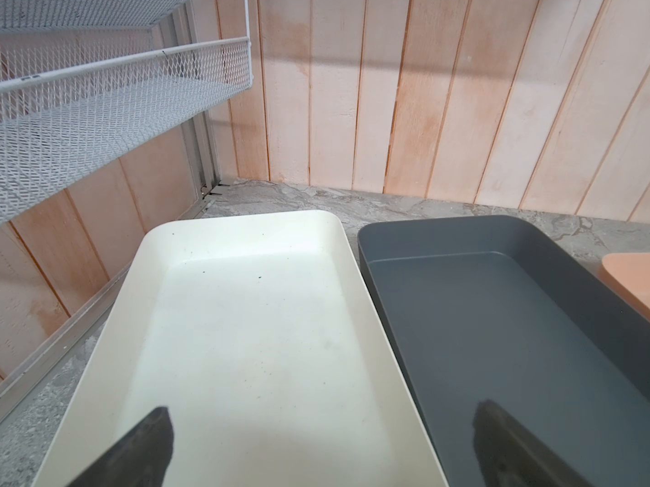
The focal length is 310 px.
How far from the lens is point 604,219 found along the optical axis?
1.335ft

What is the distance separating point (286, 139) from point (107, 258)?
28.1cm

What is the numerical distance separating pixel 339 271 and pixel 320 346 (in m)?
0.076

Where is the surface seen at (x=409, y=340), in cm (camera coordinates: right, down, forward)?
(6.8, 7.4, 24.6)

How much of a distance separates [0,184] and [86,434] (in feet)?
0.417

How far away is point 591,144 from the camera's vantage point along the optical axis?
405 millimetres

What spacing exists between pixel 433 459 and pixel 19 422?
9.86 inches

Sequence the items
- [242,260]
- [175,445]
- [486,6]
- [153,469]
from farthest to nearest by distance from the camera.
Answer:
[486,6]
[242,260]
[175,445]
[153,469]

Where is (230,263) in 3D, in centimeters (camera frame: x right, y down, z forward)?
(-9.8, 2.0, 31.4)

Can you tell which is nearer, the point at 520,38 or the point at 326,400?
the point at 326,400

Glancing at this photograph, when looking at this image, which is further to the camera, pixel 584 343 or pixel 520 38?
pixel 520 38

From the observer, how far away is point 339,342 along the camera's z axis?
240 millimetres

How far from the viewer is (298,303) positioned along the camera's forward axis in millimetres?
272

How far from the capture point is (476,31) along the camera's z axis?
36.9cm

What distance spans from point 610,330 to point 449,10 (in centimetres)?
35.2

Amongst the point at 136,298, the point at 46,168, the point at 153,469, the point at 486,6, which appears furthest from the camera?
the point at 486,6

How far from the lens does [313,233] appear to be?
1.070ft

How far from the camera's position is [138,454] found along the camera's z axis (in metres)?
0.075

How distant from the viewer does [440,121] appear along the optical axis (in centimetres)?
42.3

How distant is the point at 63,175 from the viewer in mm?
158

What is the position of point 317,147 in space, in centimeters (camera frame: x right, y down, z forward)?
(-1.2, -13.7, 47.0)

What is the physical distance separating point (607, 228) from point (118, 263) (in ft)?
1.995
